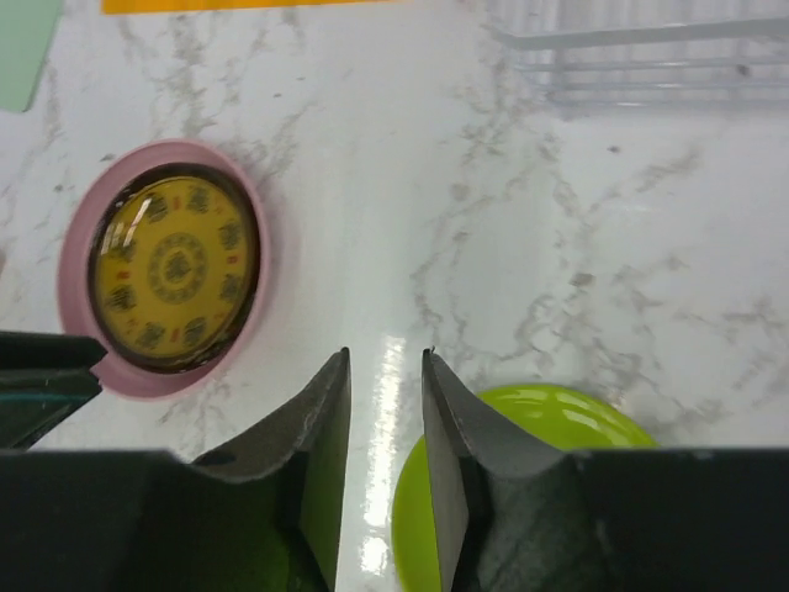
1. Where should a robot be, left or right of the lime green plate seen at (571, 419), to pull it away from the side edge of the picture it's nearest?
left
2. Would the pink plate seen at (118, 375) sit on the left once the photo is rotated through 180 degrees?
no
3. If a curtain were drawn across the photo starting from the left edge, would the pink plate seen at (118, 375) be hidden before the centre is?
yes
